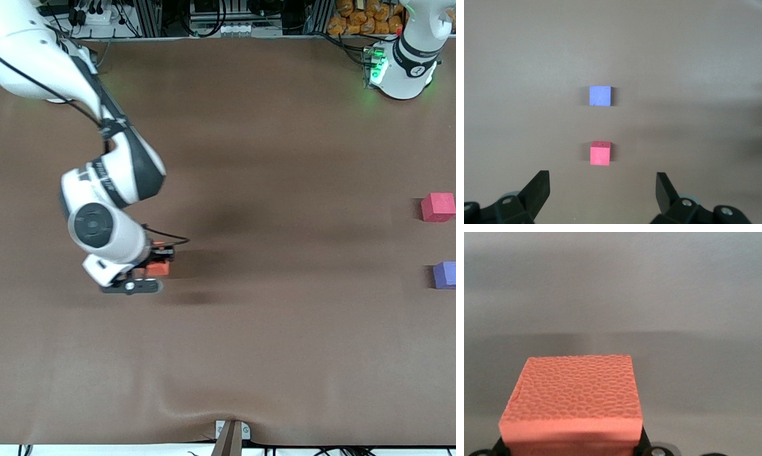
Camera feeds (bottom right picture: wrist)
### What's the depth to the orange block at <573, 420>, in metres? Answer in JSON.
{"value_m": 0.119}

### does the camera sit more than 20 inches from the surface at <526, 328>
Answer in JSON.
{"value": false}

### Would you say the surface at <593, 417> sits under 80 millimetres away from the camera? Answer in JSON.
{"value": false}

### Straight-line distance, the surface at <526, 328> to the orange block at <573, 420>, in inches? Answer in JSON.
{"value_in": 5.8}

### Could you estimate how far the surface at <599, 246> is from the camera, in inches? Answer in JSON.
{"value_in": 8.8}

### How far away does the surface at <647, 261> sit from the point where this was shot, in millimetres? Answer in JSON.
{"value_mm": 227}

